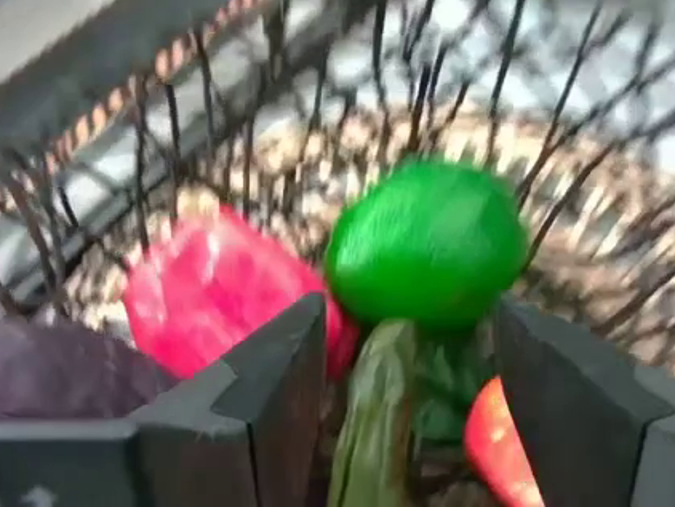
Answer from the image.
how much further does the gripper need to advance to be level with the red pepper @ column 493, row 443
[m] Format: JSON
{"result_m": 0.031}

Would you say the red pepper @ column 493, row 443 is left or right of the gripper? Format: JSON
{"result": "right"}

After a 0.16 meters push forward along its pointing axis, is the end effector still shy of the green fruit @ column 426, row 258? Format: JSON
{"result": false}

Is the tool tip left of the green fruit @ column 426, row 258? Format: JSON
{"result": true}

